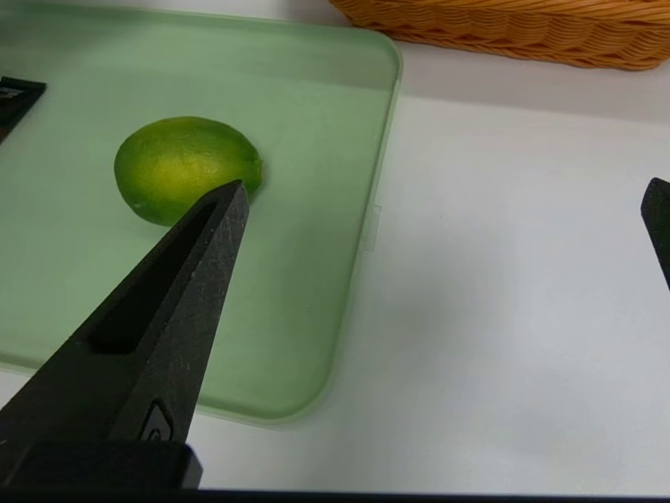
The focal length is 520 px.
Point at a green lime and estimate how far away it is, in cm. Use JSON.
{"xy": [187, 153], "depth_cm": 28.3}
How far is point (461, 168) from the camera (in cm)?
33.9
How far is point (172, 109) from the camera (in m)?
0.371
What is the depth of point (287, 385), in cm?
29.2
